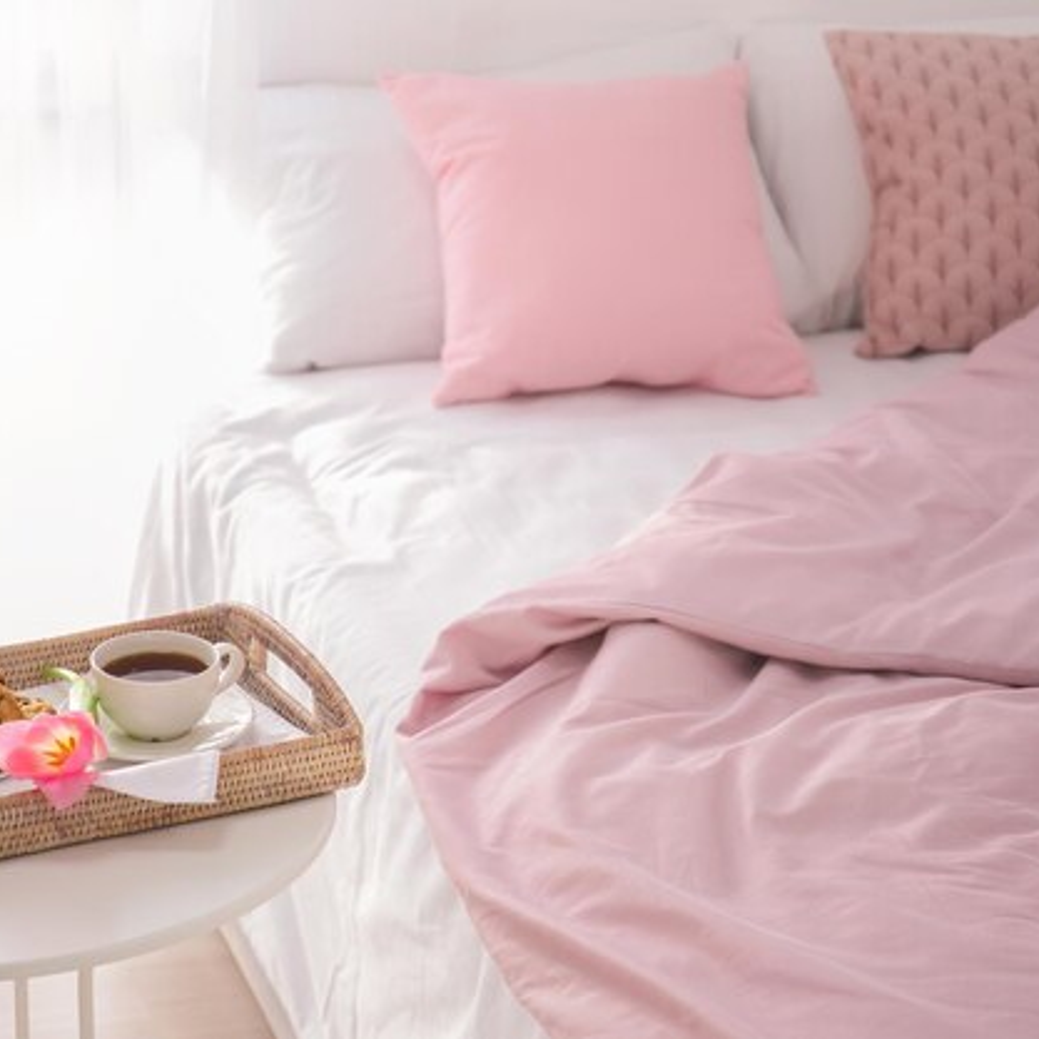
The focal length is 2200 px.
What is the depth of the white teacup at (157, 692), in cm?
156.1
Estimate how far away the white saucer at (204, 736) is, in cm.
156.2
